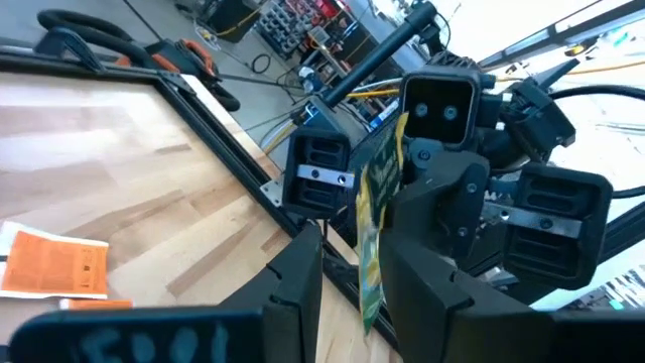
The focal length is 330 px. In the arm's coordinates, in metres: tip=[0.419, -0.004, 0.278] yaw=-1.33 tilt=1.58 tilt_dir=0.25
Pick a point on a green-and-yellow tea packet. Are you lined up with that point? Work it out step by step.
Green-and-yellow tea packet: at (375, 218)
Going straight down, the gripper lands at: (355, 241)
Error right in the image ~ 0.002 m
Error up in the image ~ 0.009 m
Image right, in the arm's axes = (cos(yaw), sin(yaw)) = (cos(-1.33), sin(-1.33)) = (0.238, -0.971)
Image up, in the arm's axes = (-sin(yaw), cos(yaw)) = (0.971, 0.238)
Move = error right * image right + error up * image up = 0.002 * (0.238, -0.971) + 0.009 * (0.971, 0.238) = (0.009, 0.000) m
New position = tip + move = (0.419, -0.004) + (0.009, 0.000) = (0.428, -0.004) m
Distance to move = sqrt(0.009**2 + 0.000**2) = 0.009 m
Lined up (within 0.02 m)? 0.009 < 0.02, so yes
